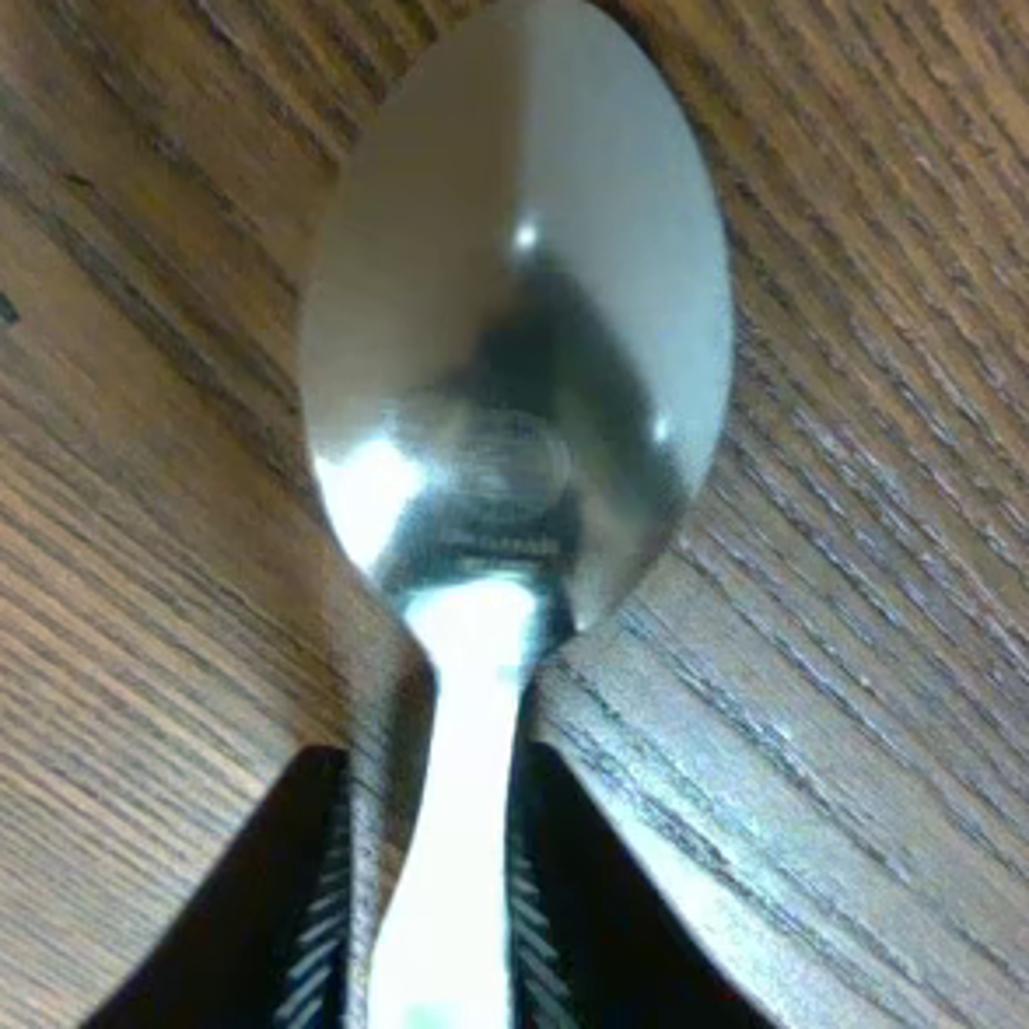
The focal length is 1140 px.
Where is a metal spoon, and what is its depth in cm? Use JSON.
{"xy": [516, 309], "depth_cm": 7.9}
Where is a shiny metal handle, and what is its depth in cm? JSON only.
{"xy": [446, 929], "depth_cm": 10.1}
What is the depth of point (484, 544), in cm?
8.5
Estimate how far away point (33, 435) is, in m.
0.087
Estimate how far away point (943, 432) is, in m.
0.088
